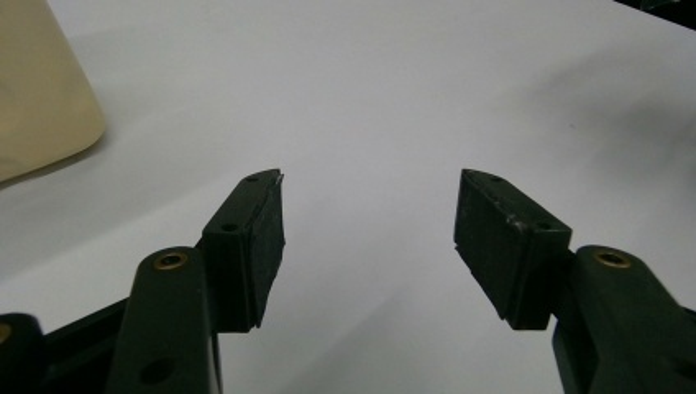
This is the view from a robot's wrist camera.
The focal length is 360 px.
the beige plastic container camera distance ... 0.159 m.
